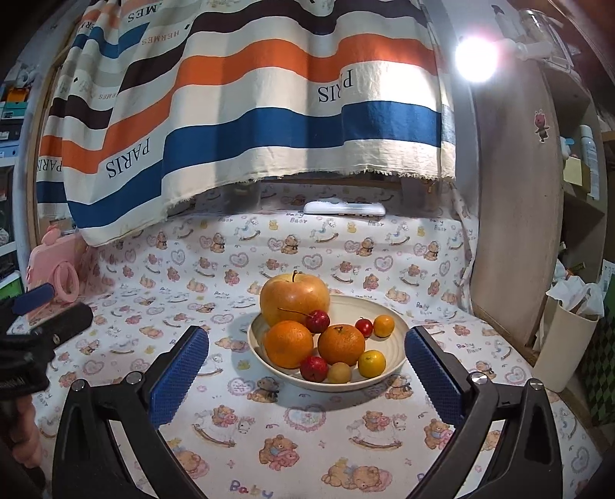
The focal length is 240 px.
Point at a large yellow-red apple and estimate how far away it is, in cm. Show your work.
Location: (289, 297)
Edge pixels: (259, 299), (330, 297)
Apparent size = √((330 - 259)² + (299 - 297)²) = 71 px
True size ≈ 8.3 cm
Depth = focal length × true size / apparent size = 240 × 8.3 / 71 = 28.1 cm
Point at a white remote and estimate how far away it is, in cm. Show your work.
Location: (325, 207)
Edge pixels: (305, 205), (384, 208)
Apparent size = √((384 - 305)² + (208 - 205)²) = 79 px
True size ≈ 13.7 cm
Depth = focal length × true size / apparent size = 240 × 13.7 / 79 = 41.6 cm
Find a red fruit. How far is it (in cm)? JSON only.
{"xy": [314, 369], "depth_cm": 20.3}
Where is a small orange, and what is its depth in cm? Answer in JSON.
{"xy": [289, 344], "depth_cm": 21.8}
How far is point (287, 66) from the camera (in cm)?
29.4
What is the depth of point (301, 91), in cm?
34.6
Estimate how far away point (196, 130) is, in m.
0.299
